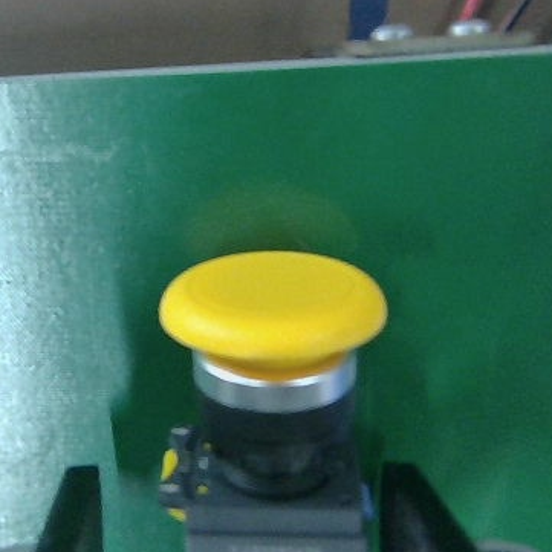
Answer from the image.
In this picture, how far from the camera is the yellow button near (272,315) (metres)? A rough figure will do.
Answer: 0.12 m
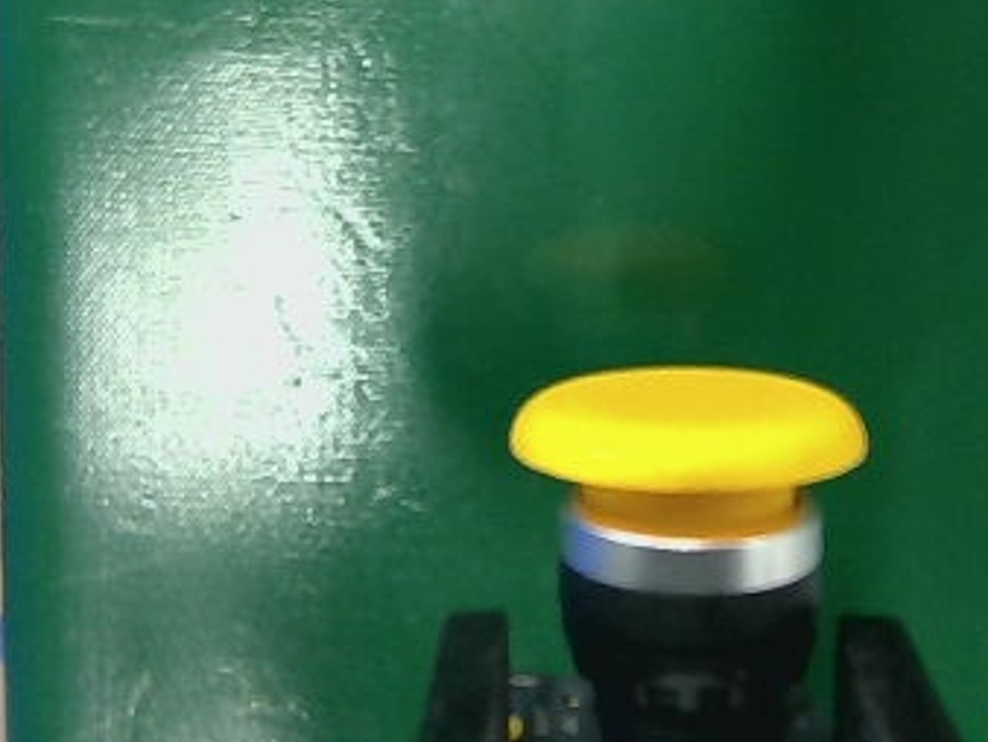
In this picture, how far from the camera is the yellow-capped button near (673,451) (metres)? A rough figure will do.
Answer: 0.15 m
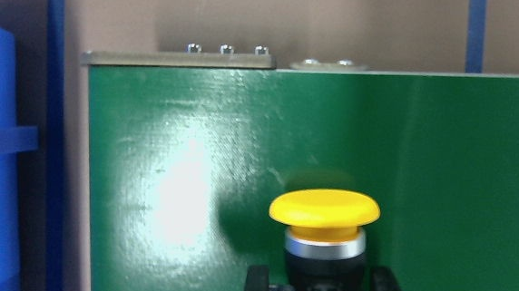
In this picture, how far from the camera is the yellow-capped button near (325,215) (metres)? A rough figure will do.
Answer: 0.16 m
